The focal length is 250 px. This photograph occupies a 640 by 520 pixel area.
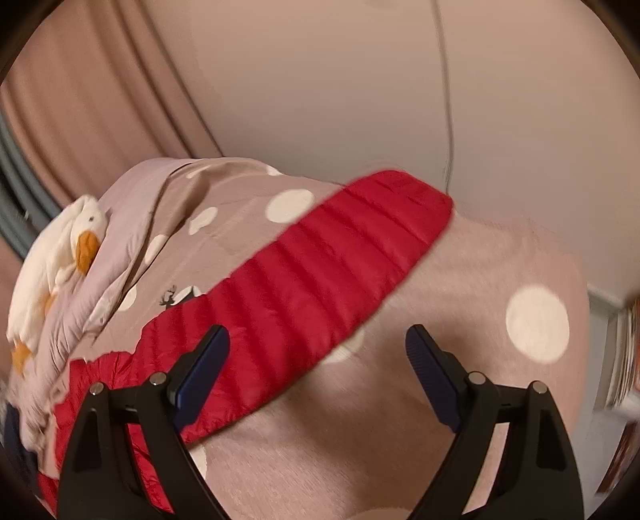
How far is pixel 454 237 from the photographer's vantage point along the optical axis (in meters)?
0.214

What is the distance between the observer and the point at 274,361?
178mm

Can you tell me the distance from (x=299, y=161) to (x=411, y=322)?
859mm

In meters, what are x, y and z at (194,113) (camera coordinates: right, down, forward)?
(-0.669, -0.783, 1.003)

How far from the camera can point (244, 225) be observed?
33.0 centimetres

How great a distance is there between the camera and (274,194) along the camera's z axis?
0.361 meters

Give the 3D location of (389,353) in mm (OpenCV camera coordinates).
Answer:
(50, 68, 167)

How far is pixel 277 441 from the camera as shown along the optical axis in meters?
0.144

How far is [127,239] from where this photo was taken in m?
0.387

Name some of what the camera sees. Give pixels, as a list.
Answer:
- hanging cable [446,100]
- white plush goose [55,256]

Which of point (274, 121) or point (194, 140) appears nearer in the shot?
point (274, 121)

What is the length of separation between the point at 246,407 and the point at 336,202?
23.1 cm

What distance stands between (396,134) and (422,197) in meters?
0.414

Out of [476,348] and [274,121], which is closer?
[476,348]

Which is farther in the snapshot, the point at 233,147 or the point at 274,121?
the point at 233,147

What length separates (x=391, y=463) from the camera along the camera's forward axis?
114 millimetres

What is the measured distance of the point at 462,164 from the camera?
0.496 metres

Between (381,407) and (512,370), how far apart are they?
0.100 m
